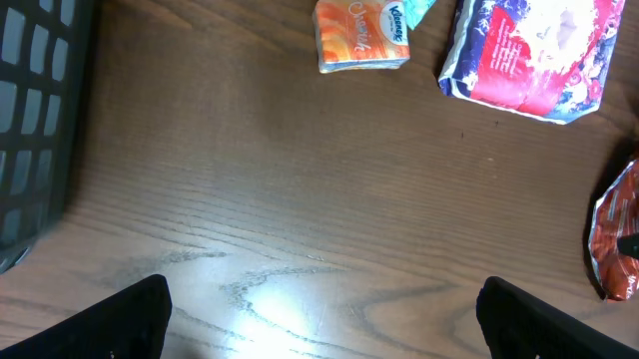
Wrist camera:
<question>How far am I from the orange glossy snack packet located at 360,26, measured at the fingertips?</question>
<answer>22.5 cm.</answer>
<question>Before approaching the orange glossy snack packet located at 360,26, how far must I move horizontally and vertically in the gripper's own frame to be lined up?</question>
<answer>Right by 3.1 cm, up by 6.9 cm.</answer>
